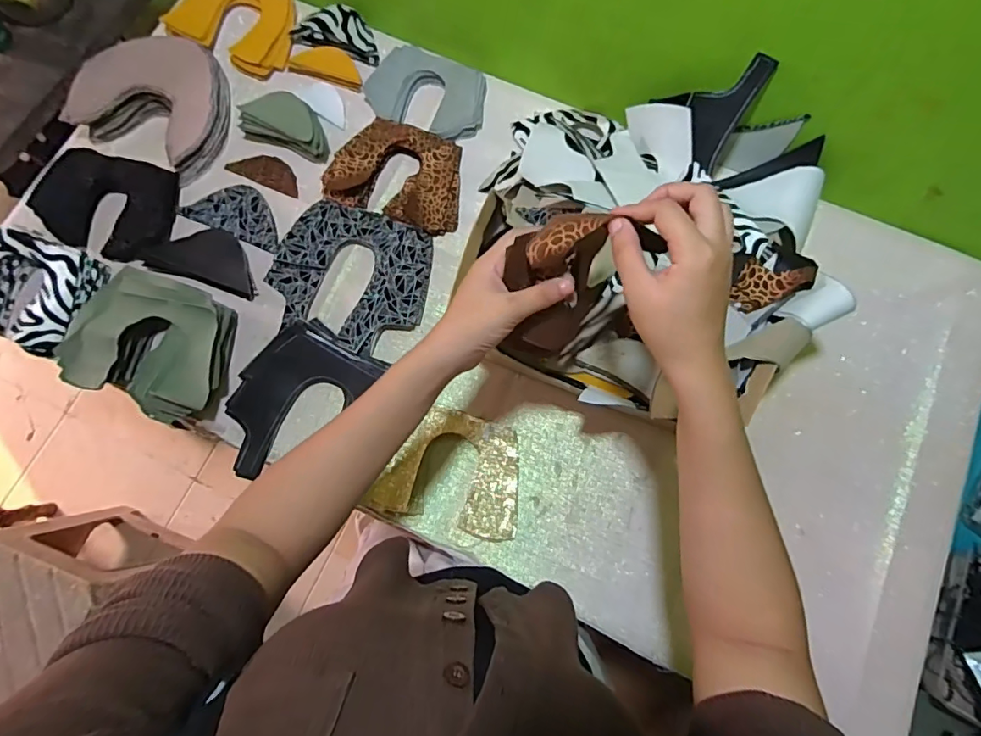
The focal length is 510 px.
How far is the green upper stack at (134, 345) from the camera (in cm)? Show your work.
Opposite edges: (68, 327), (226, 393)
Real size ≈ 19.8 cm
Size in pixels = √((226 − 68)² + (393 − 327)²) = 171 px
Depth = focal length × real size / size in pixels = 510 × 19.8 / 171 = 59.1 cm
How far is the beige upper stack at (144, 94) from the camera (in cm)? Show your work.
Opposite edges: (83, 64), (227, 136)
Real size ≈ 21.4 cm
Size in pixels = √((227 − 83)² + (136 − 64)²) = 161 px
Depth = focal length × real size / size in pixels = 510 × 21.4 / 161 = 67.8 cm
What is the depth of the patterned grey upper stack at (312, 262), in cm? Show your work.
Opposite edges: (278, 245), (425, 305)
Real size ≈ 19.7 cm
Size in pixels = √((425 − 278)² + (305 − 245)²) = 159 px
Depth = focal length × real size / size in pixels = 510 × 19.7 / 159 = 63.2 cm
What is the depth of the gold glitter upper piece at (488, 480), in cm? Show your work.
Opposite edges: (368, 490), (516, 527)
Real size ≈ 17.5 cm
Size in pixels = √((516 − 368)² + (527 − 490)²) = 153 px
Depth = focal length × real size / size in pixels = 510 × 17.5 / 153 = 58.3 cm
